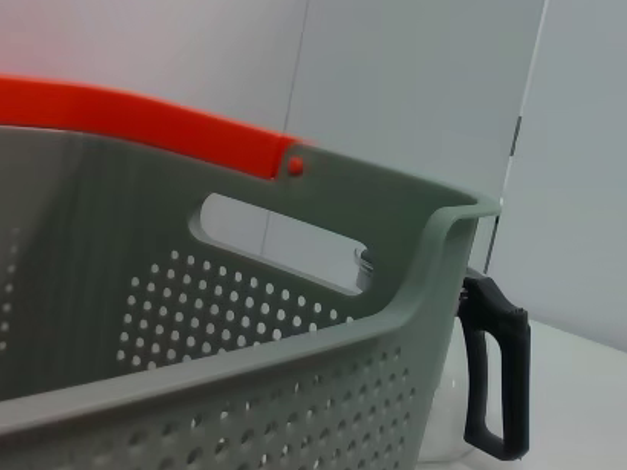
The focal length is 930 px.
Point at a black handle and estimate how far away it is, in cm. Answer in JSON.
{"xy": [488, 311], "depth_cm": 55.6}
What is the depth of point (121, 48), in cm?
52.1
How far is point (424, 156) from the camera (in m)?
0.832
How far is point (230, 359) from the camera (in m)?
0.245
